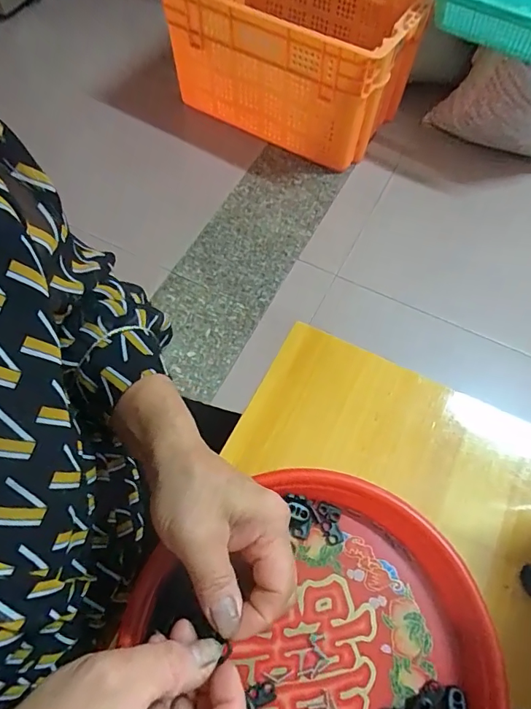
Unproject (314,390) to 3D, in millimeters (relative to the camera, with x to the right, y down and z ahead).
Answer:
(43, 32, 396)

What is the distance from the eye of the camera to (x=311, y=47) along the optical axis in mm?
994

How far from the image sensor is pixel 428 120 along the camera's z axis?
4.794ft

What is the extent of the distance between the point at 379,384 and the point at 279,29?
0.939 metres

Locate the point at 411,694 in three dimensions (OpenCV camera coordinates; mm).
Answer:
(95, 221, 285)

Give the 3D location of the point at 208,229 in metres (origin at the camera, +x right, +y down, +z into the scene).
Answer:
(-0.142, -0.311, 1.152)

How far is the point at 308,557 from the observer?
1.068ft

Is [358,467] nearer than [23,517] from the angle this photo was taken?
No

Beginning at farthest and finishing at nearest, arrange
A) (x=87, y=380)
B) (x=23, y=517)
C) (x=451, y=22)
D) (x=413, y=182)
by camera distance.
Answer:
(x=413, y=182), (x=451, y=22), (x=87, y=380), (x=23, y=517)

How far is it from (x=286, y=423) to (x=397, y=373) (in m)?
0.106

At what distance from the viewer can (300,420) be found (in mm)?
384

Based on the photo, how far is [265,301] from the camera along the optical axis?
1056 mm

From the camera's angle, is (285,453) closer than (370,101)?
Yes

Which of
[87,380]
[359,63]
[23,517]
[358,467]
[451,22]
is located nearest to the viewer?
[23,517]

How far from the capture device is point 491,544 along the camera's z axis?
33.6cm

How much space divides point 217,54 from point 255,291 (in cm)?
60.5

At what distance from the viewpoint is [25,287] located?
21.8 cm

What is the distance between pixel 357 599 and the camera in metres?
0.312

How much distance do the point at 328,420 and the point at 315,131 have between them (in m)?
1.041

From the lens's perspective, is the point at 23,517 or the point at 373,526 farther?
the point at 373,526

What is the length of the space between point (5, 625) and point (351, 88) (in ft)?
3.674

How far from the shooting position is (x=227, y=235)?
1.149 meters

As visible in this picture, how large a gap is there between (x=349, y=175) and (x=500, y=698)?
1209mm
